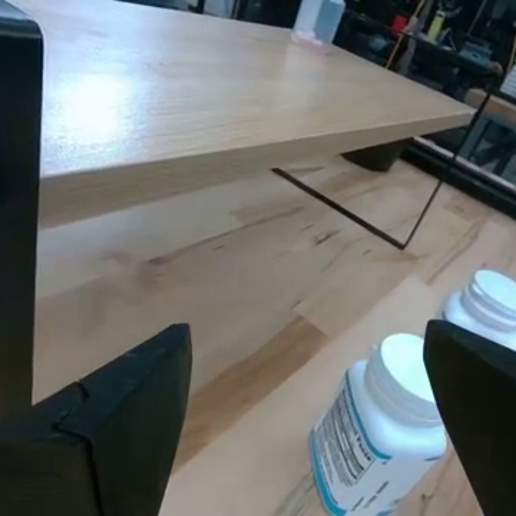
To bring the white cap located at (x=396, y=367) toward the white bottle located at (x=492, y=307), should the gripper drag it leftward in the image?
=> no
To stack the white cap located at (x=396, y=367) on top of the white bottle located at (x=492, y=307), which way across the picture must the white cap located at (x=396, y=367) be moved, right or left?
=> right
